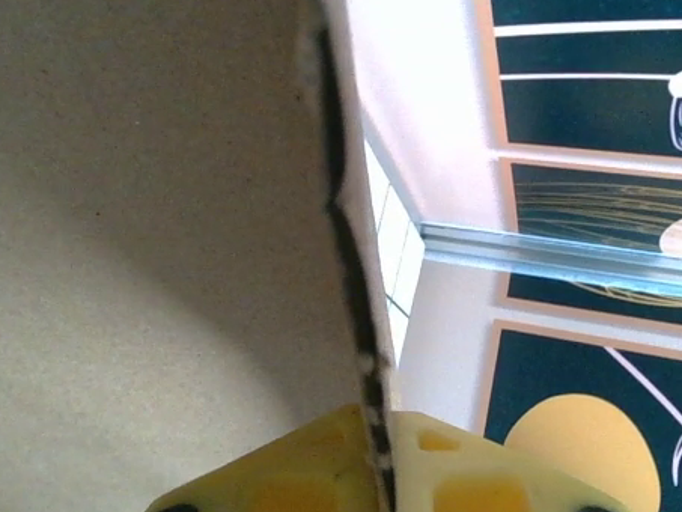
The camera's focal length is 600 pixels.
How far away from the viewer does the spot at pixel column 514, row 235 sit?
Answer:
Around 77.4 centimeters.
I'd like to know which is nearer the camera: the spot at pixel column 297, row 443 or the spot at pixel column 425, row 353.
Answer:
The spot at pixel column 297, row 443.
What distance is the spot at pixel column 386, row 30 from the camera at?
Answer:
Around 41.4 centimeters.
What's the distance from my viewpoint to the spot at pixel column 432, row 199?
Answer:
Around 72.0 centimeters.
Estimate how far the spot at pixel column 432, row 199 lies from the spot at pixel column 633, row 265 in the physical scene.
Answer:
Around 26.9 centimeters.
